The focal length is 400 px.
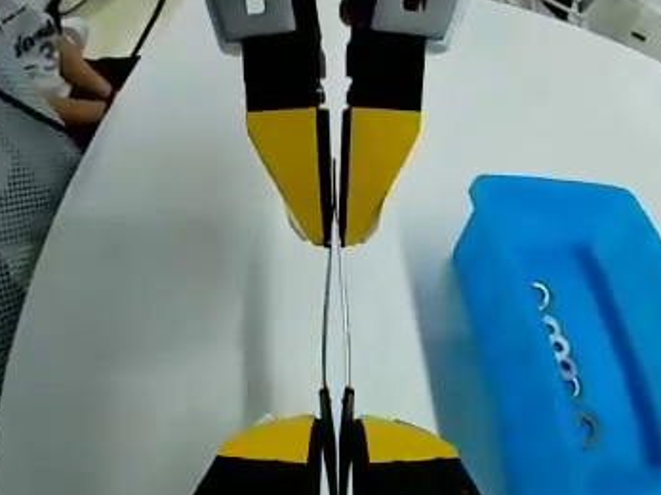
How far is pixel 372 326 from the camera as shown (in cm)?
18.6

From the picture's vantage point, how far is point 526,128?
316mm

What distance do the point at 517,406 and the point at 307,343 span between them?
95 millimetres

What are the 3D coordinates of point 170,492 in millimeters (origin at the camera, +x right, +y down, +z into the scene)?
(-63, 96, 128)

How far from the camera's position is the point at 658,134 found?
37.5cm

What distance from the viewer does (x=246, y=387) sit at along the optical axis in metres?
0.161

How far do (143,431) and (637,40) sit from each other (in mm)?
4611

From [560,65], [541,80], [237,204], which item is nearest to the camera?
[237,204]

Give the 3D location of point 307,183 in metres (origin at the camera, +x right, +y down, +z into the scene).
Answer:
(-0.007, -0.019, 0.117)

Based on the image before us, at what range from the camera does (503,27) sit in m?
0.498

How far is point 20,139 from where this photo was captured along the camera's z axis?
19.2 cm

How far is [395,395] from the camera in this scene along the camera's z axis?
0.545 ft

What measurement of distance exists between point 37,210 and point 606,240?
1.187 feet

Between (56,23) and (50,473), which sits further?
(56,23)

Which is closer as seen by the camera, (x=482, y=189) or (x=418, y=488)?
(x=418, y=488)

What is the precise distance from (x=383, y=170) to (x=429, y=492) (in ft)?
0.279

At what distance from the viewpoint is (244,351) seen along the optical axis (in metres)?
0.172

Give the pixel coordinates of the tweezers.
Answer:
(336, 324)
